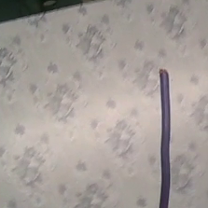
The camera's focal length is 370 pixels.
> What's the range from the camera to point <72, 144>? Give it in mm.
462 millimeters
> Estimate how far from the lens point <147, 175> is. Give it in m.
0.458 meters
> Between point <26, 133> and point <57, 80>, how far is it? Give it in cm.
7.6 centimeters
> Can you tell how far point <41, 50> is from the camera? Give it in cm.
48.2 centimeters
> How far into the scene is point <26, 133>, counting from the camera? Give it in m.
0.463 meters
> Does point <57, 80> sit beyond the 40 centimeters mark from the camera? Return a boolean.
true
